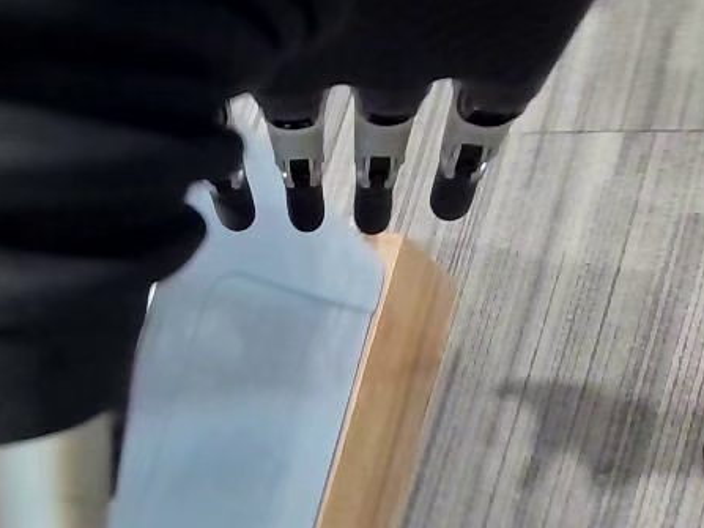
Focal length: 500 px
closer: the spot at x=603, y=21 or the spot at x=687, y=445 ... the spot at x=687, y=445
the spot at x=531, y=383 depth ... 60.2 centimetres
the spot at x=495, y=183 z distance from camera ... 69.0 centimetres
